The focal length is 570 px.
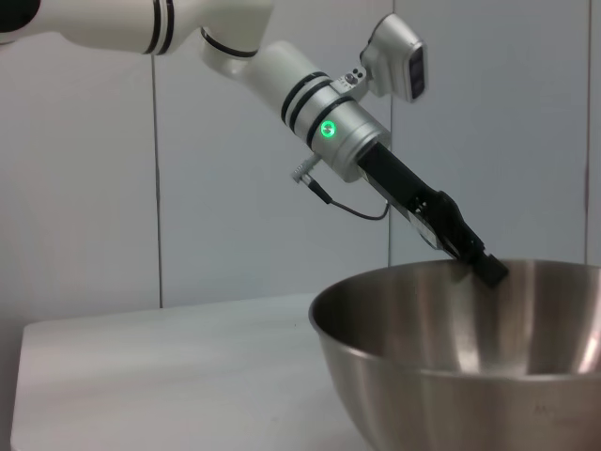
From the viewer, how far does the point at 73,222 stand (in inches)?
31.70

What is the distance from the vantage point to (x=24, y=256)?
30.93 inches

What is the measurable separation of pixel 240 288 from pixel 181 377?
307 millimetres

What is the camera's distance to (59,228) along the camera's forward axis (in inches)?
31.45

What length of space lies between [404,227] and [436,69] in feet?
0.931

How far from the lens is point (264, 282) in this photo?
3.043 ft

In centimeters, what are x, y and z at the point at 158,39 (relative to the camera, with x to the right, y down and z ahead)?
(-12.0, -15.1, 46.4)

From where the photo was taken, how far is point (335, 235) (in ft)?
3.188

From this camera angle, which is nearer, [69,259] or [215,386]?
[215,386]

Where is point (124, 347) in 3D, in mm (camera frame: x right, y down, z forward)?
(-226, 149, 709)

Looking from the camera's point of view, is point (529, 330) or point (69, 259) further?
point (69, 259)

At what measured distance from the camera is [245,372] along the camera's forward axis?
2.062 ft

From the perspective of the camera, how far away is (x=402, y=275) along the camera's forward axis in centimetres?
54.0

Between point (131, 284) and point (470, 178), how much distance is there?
53.9 cm

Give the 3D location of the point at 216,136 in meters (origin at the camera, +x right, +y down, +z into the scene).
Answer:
(-0.139, -0.138, 0.872)

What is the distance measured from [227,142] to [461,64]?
14.71 inches

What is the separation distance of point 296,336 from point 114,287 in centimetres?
28.5

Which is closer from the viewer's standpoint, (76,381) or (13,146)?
(76,381)

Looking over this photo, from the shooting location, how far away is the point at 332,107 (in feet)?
1.753

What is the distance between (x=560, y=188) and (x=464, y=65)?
0.898 ft

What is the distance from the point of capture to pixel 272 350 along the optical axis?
0.699 meters
